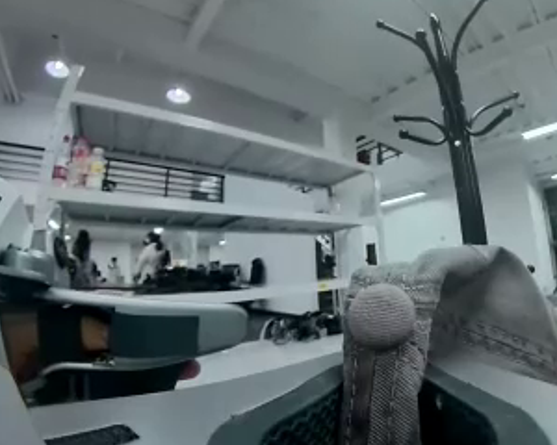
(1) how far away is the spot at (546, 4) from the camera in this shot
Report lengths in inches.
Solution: 41.3 inches
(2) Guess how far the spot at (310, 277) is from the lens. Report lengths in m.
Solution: 4.516 metres
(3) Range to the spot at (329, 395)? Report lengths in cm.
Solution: 7.7 centimetres
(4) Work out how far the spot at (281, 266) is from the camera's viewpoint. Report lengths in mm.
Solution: 5189 millimetres
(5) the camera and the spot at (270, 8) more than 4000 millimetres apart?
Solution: nope
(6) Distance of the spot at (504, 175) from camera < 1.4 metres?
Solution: nope
